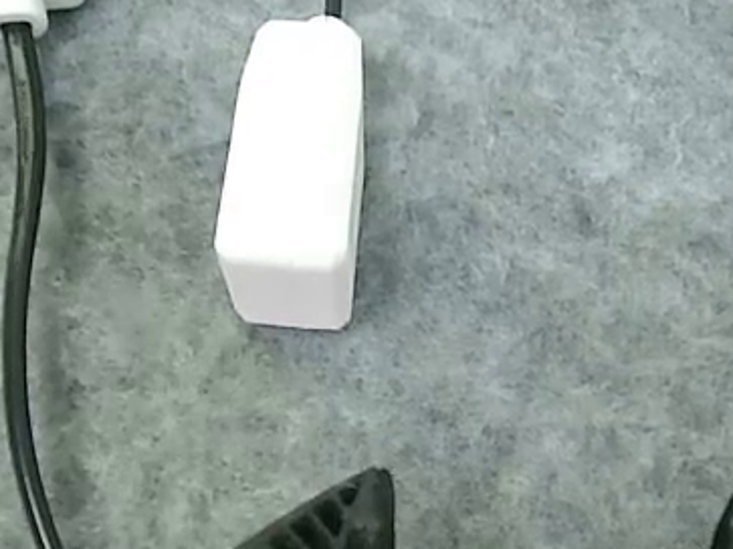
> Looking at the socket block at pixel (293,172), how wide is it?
2.3 cm
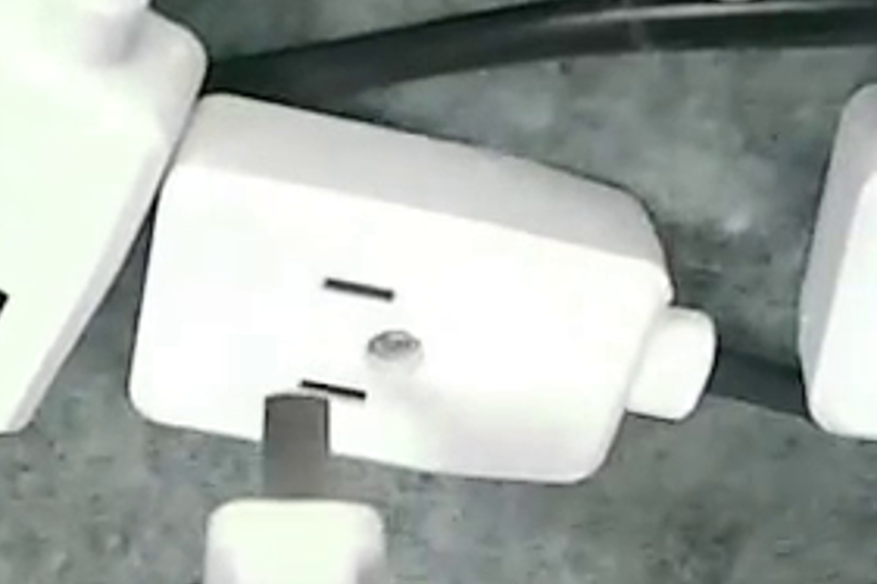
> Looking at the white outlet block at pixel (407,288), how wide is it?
3.5 cm
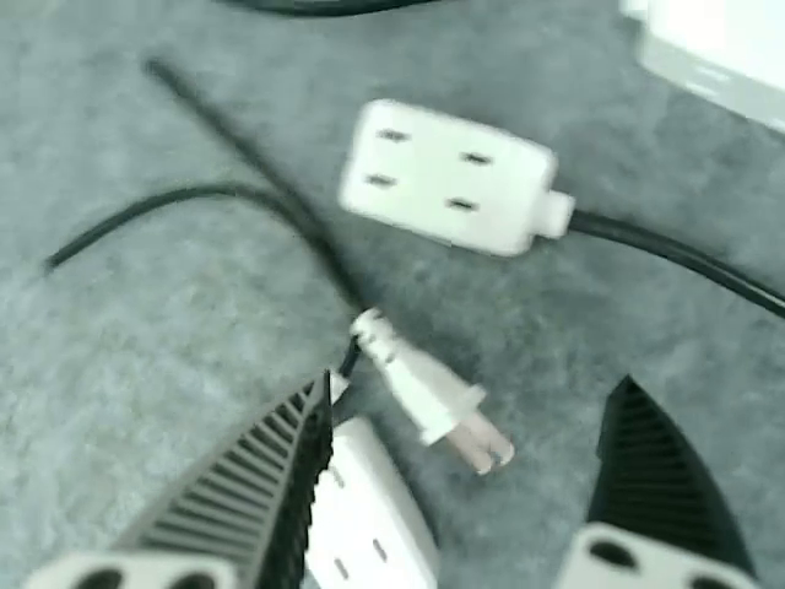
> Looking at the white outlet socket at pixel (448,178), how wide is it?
3.0 cm
